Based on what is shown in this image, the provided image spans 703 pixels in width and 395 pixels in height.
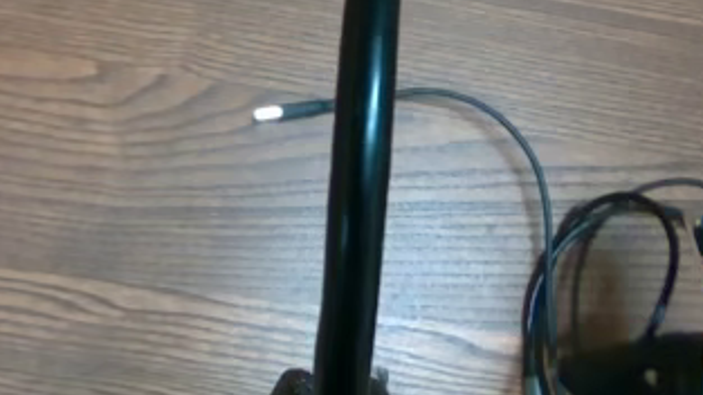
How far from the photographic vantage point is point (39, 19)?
0.41 m

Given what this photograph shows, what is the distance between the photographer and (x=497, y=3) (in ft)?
1.51

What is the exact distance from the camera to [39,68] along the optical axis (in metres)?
0.41

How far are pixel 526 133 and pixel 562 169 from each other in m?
0.03

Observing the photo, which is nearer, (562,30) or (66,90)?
(66,90)

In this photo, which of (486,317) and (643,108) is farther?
(643,108)

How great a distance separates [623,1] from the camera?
475mm

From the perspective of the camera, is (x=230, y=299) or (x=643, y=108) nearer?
(x=230, y=299)

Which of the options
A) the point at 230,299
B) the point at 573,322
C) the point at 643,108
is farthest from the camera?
the point at 643,108

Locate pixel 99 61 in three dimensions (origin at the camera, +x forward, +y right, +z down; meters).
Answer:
(0.416, -0.146, -0.079)

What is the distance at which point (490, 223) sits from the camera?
433 millimetres

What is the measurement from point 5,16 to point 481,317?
1.063ft

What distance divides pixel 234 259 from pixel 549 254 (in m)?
0.18

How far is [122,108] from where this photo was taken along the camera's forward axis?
413mm

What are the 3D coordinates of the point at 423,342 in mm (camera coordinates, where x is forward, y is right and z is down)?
(414, 40, 80)

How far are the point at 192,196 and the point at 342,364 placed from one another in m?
0.34

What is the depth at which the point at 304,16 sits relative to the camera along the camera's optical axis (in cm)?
44.0

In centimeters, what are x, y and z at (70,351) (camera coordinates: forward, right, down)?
(38.5, -14.7, 8.0)

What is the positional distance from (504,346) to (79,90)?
11.10 inches

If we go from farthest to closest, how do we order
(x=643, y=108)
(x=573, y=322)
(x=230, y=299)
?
(x=643, y=108)
(x=573, y=322)
(x=230, y=299)

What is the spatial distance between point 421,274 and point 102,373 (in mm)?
180

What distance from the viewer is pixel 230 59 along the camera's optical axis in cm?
42.8

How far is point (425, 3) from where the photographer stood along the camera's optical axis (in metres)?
0.45
